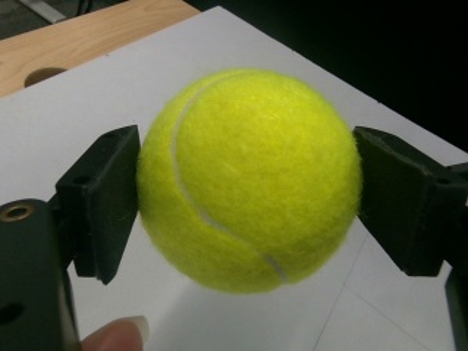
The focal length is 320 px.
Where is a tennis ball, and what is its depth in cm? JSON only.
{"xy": [250, 179], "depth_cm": 8.5}
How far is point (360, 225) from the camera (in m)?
0.267
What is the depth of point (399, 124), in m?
0.372
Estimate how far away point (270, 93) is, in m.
0.092
